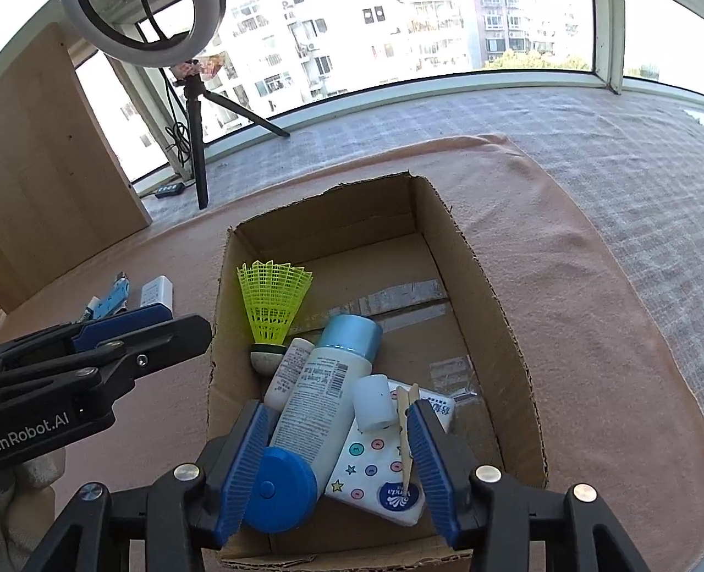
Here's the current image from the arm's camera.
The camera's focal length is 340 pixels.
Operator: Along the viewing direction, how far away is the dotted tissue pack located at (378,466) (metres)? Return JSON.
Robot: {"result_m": 0.161}
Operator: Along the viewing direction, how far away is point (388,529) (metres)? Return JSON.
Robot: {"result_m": 0.164}
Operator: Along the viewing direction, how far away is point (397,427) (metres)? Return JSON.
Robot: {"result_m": 0.173}
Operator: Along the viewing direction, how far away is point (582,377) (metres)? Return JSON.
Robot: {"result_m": 0.195}
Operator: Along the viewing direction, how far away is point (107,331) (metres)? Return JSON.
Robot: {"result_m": 0.145}
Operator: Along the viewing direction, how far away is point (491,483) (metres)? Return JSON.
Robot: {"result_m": 0.065}
